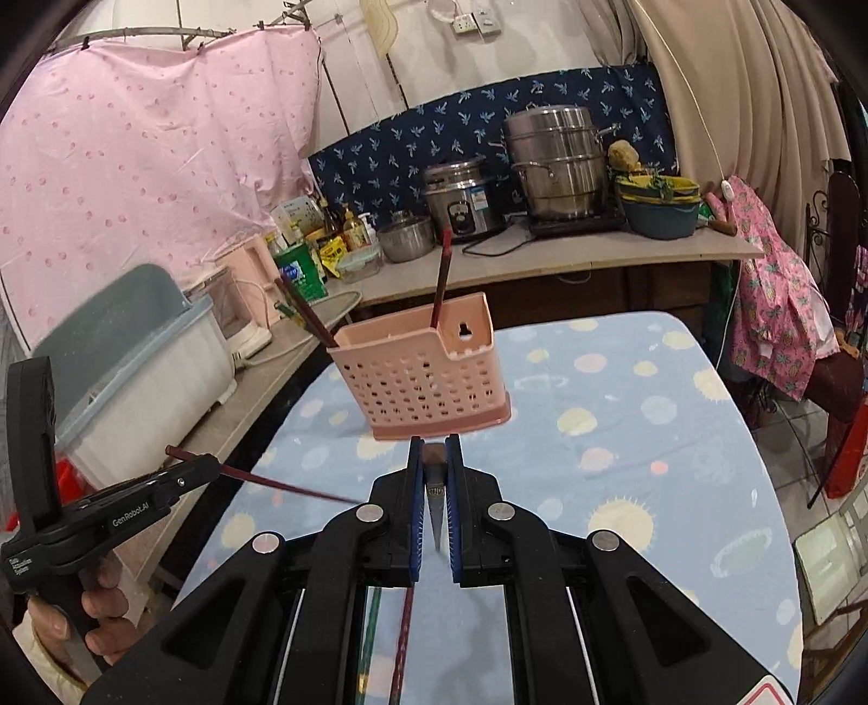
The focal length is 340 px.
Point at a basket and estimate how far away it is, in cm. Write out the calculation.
Location: (414, 378)
Edges: (351, 391), (497, 356)
Apparent span = √((497 - 351)² + (391 - 356)²) = 150 px
Real span ≈ 17.9 cm
Depth = focal length · real span / apparent span = 340 · 17.9 / 150 = 40.6 cm
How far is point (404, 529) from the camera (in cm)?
7.6
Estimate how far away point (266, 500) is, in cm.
39.7
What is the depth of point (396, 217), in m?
1.00
